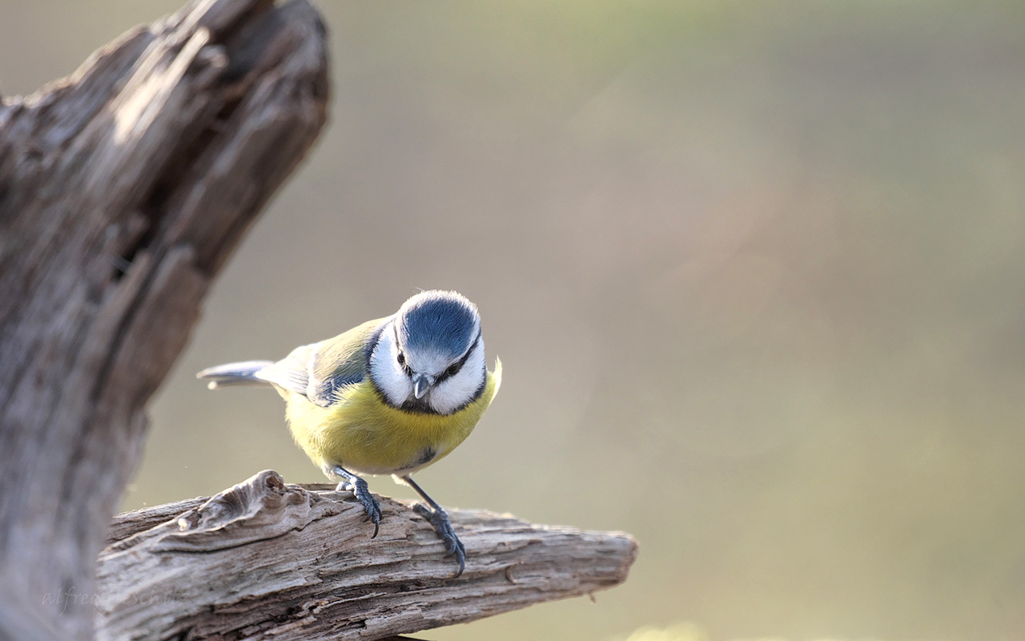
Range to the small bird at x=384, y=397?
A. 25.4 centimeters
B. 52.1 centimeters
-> A
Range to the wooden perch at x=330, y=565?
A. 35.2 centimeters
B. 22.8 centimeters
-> B
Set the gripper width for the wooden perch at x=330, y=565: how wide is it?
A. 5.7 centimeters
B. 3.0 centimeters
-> B
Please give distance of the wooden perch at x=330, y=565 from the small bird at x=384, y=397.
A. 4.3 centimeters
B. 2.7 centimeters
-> A
